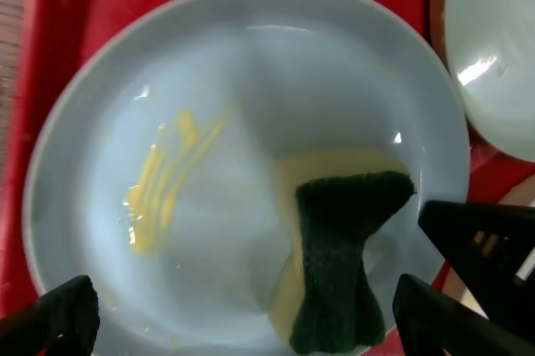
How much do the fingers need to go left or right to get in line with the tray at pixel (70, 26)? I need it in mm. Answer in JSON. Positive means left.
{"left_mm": 60}
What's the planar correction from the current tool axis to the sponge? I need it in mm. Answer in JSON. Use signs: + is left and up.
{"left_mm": -39, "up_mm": 12}
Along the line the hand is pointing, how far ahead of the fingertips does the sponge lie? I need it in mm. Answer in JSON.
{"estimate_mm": 32}
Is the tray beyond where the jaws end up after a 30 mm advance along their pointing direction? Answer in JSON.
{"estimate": true}
